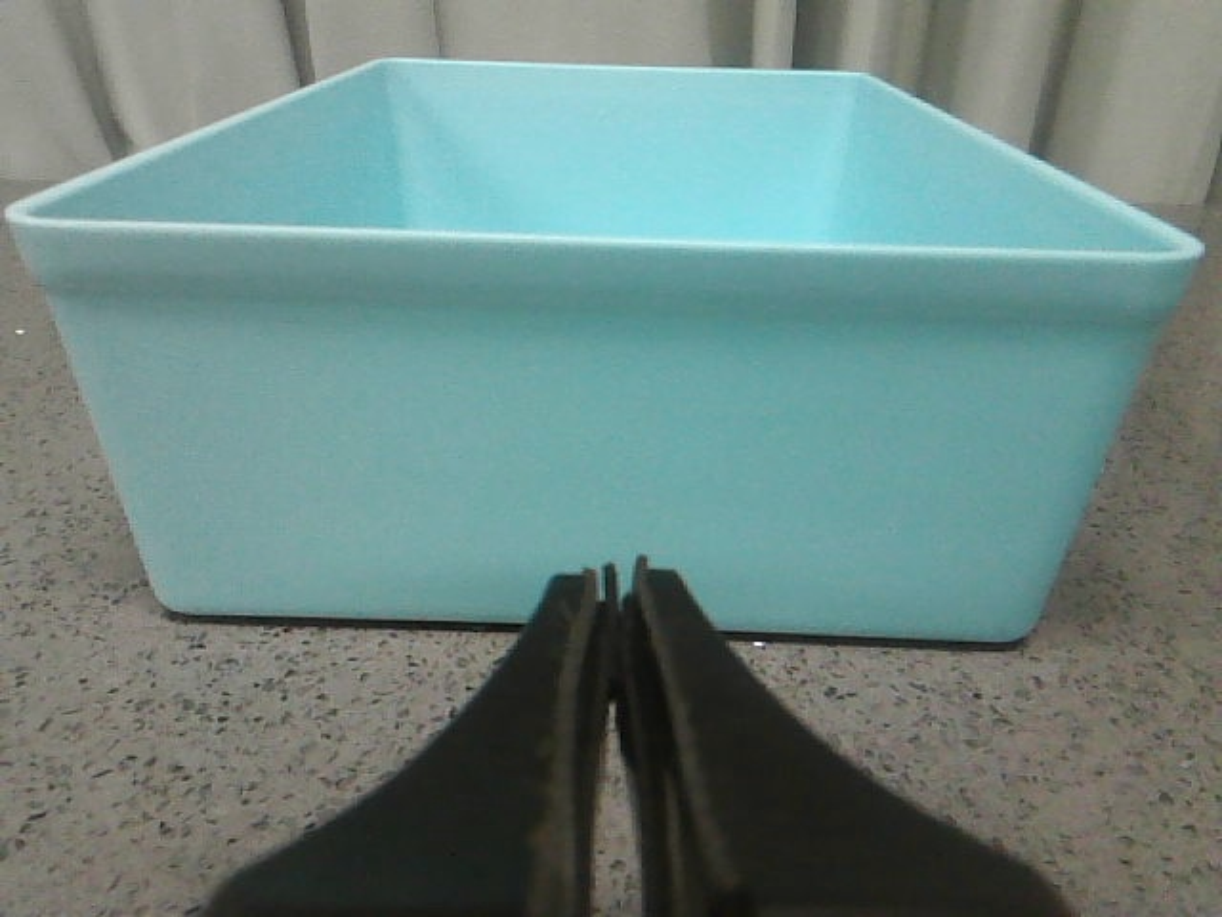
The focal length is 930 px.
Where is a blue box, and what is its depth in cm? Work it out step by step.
Location: (611, 423)
Edge pixels: (57, 328), (1143, 366)
Size in pixels = √((1143 − 57)² + (366 − 328)²) = 1087 px
Physical size ≈ 22.3 cm
Depth = focal length × physical size ÷ size in pixels = 930 × 22.3 ÷ 1087 = 19.1 cm
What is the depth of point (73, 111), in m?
0.635
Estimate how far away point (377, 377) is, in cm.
19.6
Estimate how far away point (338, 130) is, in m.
0.388
